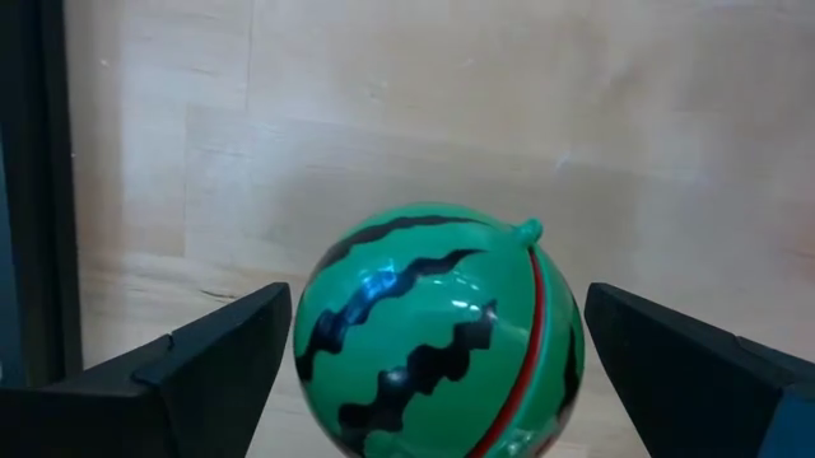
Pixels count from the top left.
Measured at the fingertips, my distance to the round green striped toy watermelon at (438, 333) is 3.2 centimeters.
